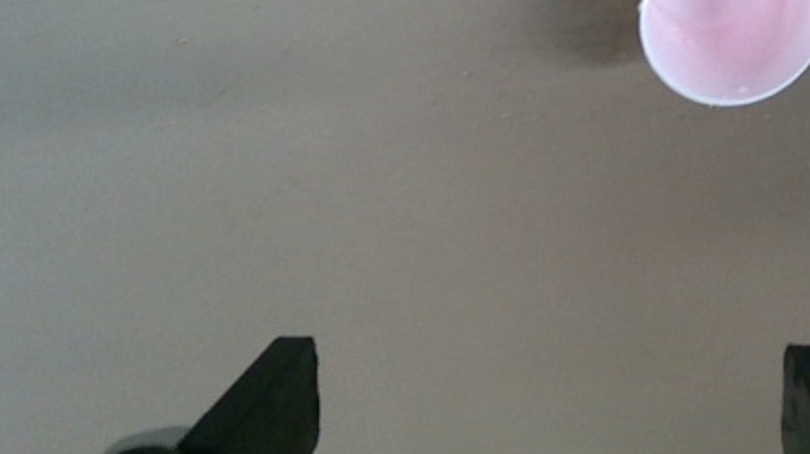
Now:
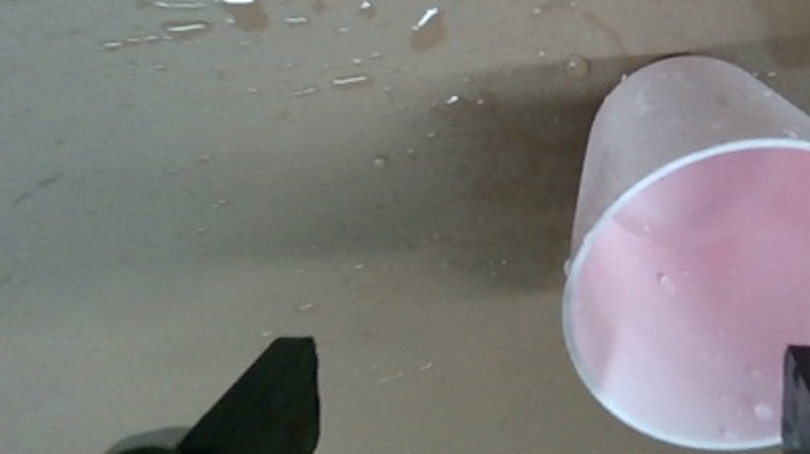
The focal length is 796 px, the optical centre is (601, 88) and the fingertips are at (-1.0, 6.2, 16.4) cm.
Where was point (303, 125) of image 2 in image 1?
out of view
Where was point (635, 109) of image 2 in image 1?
out of view
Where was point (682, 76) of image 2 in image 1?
out of view
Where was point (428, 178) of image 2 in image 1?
out of view
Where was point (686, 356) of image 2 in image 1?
[703, 70]
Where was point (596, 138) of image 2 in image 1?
out of view
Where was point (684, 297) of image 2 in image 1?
[699, 49]
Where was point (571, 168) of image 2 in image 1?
out of view
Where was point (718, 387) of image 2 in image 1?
[721, 82]
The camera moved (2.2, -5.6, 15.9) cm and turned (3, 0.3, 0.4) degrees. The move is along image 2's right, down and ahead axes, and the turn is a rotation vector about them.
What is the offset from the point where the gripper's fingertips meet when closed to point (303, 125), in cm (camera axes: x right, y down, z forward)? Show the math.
In image 1: out of view, so can't triangulate
Depth by eye ≈ 23.2 cm
Right of the camera = (x - centre x) × depth / focal length = (303 - 601) × 23.2 / 796 = -8.7 cm
Down from the camera = (y - centre y) × depth / focal length = (125 - 88) × 23.2 / 796 = 1.1 cm
From the fingertips = (right, down, depth) - fingertips = (-8.7, 1.1, 23.2) - (-1.0, 6.2, 16.4) = (-7.7, -5.1, 6.8) cm
Between the fingers? no
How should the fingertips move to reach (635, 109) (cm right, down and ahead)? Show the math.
In image 1: out of view, so can't triangulate
Depth by eye ≈ 19.9 cm
Right of the camera = (x - centre x) × depth / focal length = (635 - 601) × 19.9 / 796 = 0.8 cm
Down from the camera = (y - centre y) × depth / focal length = (109 - 88) × 19.9 / 796 = 0.5 cm
From the fingertips = (right, down, depth) - fingertips = (0.8, 0.5, 19.9) - (-1.0, 6.2, 16.4) = (1.8, -5.7, 3.5) cm
Between the fingers? no
